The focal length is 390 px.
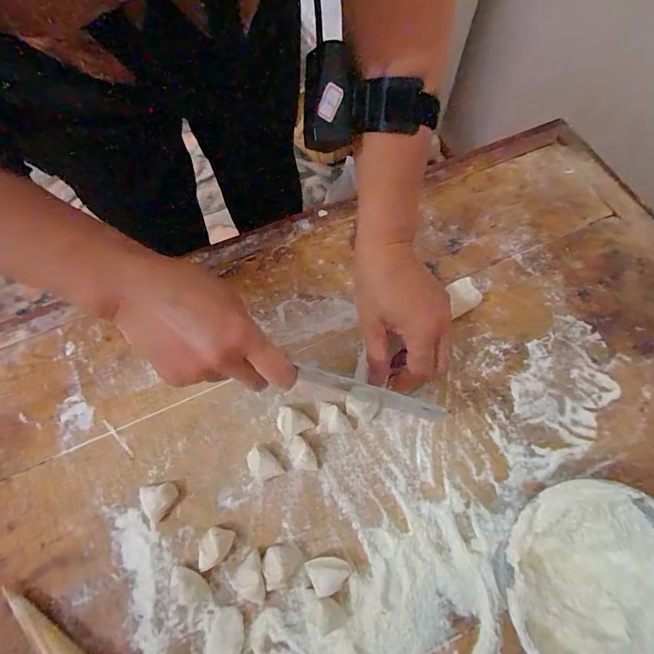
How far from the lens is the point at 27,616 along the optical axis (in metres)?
0.300

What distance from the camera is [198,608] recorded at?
0.313 m

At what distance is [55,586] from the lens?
1.032 ft

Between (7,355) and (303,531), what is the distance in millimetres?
354

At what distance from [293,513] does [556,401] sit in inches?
10.29

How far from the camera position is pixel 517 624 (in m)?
0.262

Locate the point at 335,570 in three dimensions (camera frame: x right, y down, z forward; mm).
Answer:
(7, 191, 307)

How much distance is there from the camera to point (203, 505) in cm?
34.0

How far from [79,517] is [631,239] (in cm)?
62.1

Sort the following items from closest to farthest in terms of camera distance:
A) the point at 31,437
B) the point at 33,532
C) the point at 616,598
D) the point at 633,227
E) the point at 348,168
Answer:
1. the point at 616,598
2. the point at 33,532
3. the point at 31,437
4. the point at 633,227
5. the point at 348,168

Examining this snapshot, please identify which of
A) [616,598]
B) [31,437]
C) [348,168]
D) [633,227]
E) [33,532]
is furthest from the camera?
[348,168]

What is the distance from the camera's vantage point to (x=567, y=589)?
294 millimetres

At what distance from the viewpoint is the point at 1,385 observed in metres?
0.391

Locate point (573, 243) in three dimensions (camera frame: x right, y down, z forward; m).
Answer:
(0.275, -0.093, 0.438)

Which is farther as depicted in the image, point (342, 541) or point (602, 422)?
point (602, 422)

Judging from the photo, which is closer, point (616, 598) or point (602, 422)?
point (616, 598)

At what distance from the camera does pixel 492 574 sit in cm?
30.8

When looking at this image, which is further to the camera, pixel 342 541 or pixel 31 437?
pixel 31 437

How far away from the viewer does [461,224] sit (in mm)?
454

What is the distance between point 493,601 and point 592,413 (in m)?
0.185

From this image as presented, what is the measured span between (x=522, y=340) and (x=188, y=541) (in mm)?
360

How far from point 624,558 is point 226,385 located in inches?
14.07

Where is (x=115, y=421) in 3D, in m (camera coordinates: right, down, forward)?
(-0.201, 0.089, 0.372)
